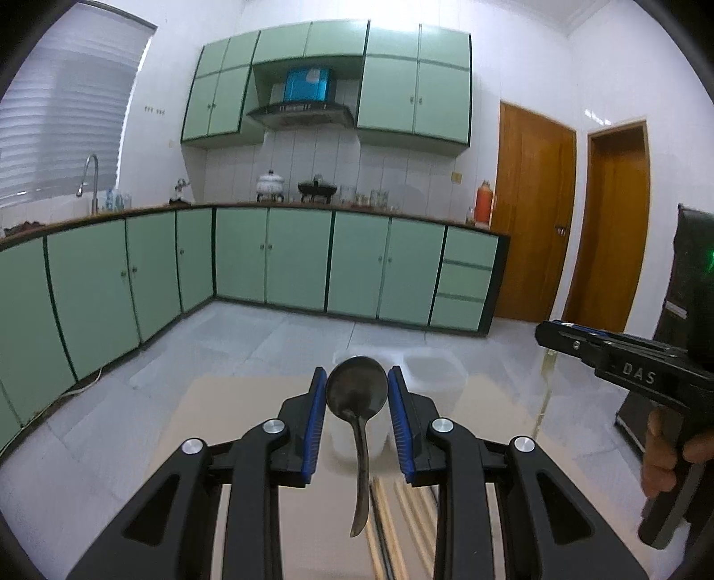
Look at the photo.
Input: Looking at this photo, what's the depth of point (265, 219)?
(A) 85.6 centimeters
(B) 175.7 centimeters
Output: (B) 175.7 centimeters
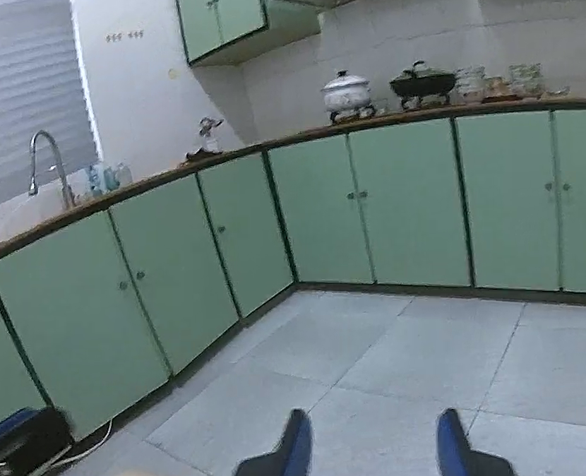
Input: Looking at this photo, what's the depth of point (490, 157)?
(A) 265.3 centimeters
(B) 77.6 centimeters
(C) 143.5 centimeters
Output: (C) 143.5 centimeters
